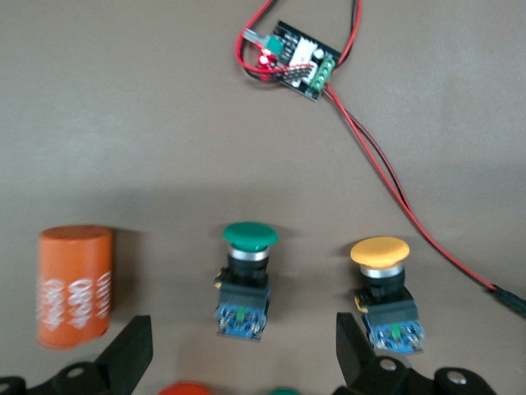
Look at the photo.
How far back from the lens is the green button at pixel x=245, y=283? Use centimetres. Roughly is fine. 22 cm
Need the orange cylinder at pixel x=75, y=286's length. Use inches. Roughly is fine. 3 in
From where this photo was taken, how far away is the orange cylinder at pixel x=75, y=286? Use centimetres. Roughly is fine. 22 cm
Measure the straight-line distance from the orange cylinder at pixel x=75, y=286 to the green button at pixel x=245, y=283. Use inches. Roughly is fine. 5 in
